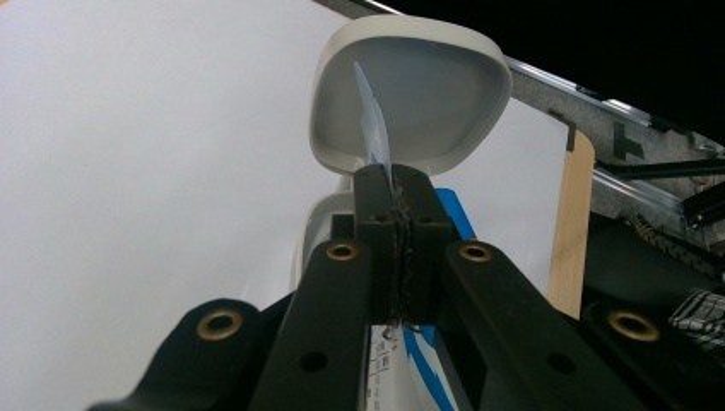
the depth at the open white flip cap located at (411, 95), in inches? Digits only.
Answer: 5.7
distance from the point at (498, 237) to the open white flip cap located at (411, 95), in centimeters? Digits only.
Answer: 20.2
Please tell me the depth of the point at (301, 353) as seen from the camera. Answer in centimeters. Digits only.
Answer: 5.4
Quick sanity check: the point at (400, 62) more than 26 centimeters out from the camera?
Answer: nope
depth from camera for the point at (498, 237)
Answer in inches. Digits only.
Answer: 12.2
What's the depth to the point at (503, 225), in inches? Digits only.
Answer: 12.5
